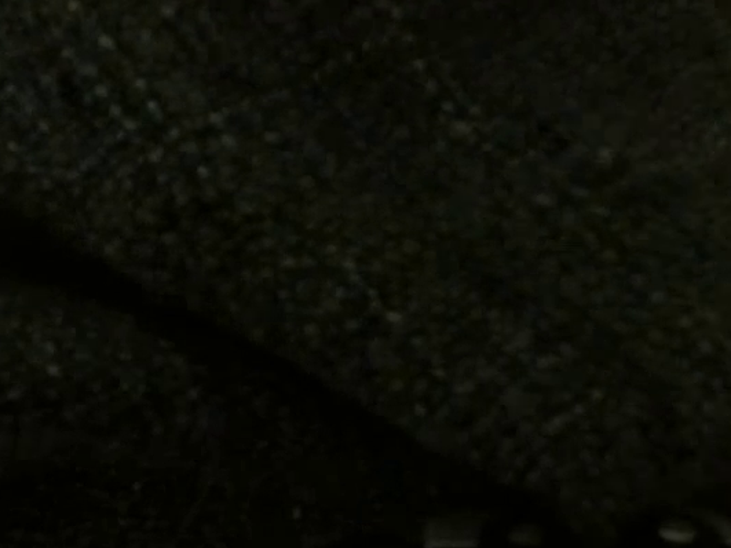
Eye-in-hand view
the surface at (410,165) depth (cm) = 12.3
the surface at (332,128) depth (cm) = 12.2
the blanket at pixel (333,194) depth (cm) = 12.0
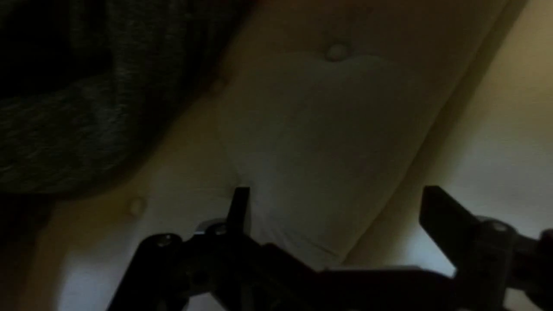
the surface at (513,277) depth (cm) = 11.5
the surface at (478,254) depth (cm) = 9.3
the surface at (208,287) depth (cm) = 11.6
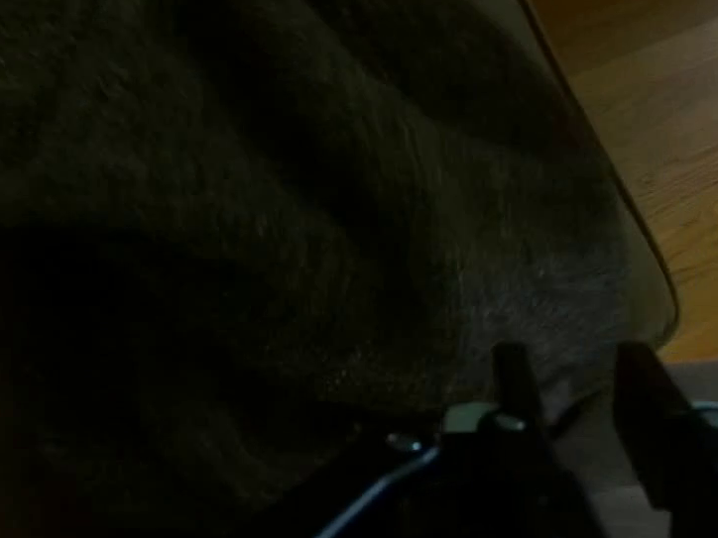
the surface at (3,327) depth (cm) = 39.3
the surface at (121,467) depth (cm) = 39.2
the surface at (144,366) depth (cm) = 40.0
